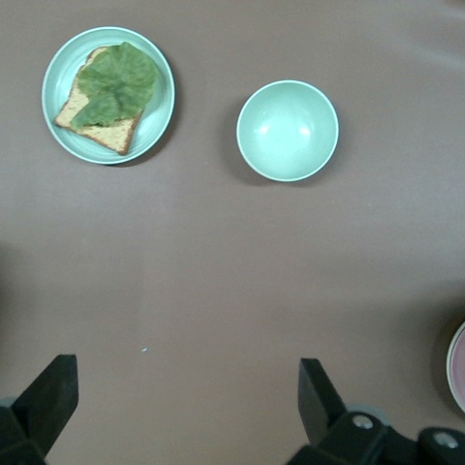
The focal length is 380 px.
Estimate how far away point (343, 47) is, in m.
0.54
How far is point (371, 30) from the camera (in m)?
0.54
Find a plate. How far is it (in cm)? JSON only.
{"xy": [70, 57], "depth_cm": 55.6}
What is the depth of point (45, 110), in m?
0.55
